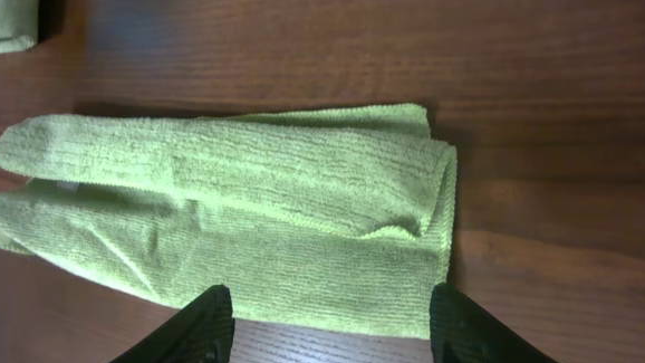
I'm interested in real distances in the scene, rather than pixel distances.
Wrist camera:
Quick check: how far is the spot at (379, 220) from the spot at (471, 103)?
76 millimetres
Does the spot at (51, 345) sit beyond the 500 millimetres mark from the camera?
nope
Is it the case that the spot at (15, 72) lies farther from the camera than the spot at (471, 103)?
yep
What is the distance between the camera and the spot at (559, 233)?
162 millimetres
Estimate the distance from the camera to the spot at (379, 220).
181 millimetres
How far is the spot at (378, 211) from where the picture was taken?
181 millimetres
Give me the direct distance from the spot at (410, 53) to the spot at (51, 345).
325 millimetres
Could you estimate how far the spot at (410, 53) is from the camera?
200 millimetres
